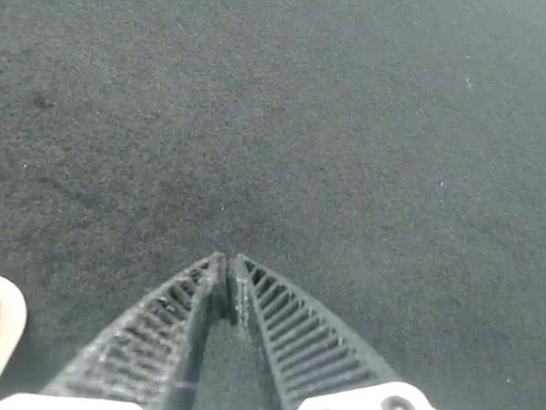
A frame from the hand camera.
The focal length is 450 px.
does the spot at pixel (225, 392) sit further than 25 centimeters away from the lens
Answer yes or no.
no
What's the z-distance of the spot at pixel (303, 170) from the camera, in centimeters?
20.1
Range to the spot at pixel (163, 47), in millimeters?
223
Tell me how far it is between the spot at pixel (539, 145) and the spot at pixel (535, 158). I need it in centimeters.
1.0
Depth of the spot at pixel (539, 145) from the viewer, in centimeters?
23.2
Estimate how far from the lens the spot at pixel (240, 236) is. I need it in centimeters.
18.0
